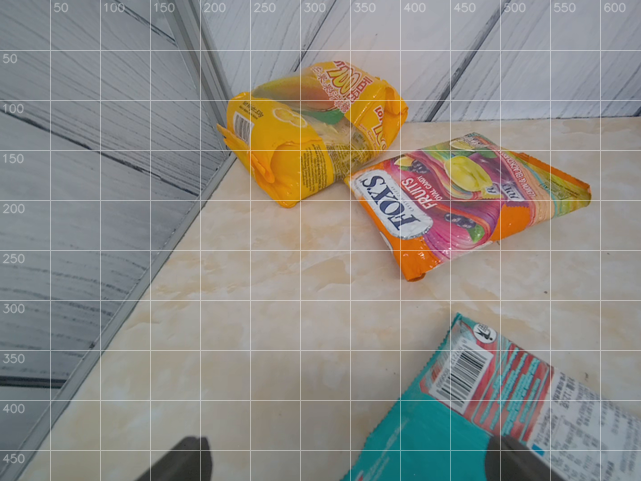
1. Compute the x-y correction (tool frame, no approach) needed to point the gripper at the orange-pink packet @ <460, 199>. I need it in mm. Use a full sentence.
Aligning the claw with the orange-pink packet @ <460, 199> in the end effector's frame takes 96 mm to the right and 31 mm up.
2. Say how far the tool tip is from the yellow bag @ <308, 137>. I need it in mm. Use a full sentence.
Distance from the claw tips to the yellow bag @ <308, 137> is estimated at 235 mm.
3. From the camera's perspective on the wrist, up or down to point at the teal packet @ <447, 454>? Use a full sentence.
In the gripper's camera frame, the direction toward the teal packet @ <447, 454> is down.
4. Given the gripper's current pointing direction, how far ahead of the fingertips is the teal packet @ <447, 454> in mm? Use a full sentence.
The fingertips would draw level with the teal packet @ <447, 454> after a forward move of 26 mm.
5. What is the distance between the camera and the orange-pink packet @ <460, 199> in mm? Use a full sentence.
The camera depth at the orange-pink packet @ <460, 199> is 234 mm.
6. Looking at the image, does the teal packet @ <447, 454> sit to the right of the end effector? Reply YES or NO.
YES
